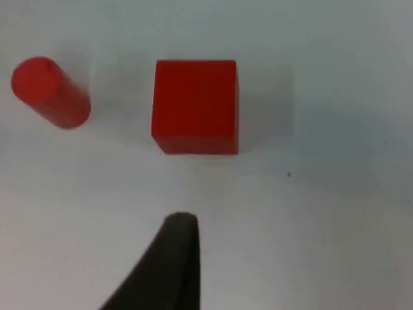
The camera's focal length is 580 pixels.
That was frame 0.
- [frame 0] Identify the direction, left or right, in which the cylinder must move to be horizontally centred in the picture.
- right
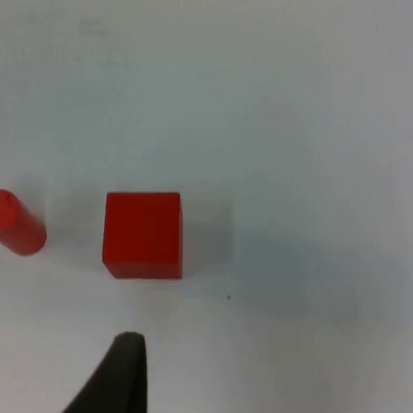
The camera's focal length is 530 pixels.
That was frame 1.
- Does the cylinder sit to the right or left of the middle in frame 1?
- left
